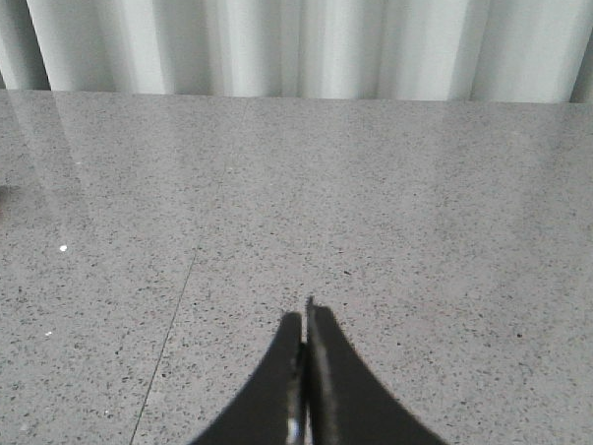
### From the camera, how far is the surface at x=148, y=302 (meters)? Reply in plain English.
From the viewpoint of this photo, the surface at x=148, y=302 is 0.351 m away.

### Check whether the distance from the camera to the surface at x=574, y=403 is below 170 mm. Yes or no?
no

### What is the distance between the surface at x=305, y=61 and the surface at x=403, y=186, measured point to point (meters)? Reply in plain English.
The Euclidean distance from the surface at x=305, y=61 to the surface at x=403, y=186 measures 0.269 m.

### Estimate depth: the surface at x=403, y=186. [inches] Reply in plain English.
Along the camera's viewing axis, the surface at x=403, y=186 is 19.0 in out.

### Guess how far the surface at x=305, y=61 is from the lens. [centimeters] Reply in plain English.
The depth of the surface at x=305, y=61 is 65.6 cm.

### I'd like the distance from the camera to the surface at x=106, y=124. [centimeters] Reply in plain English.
The camera is separated from the surface at x=106, y=124 by 59.2 cm.

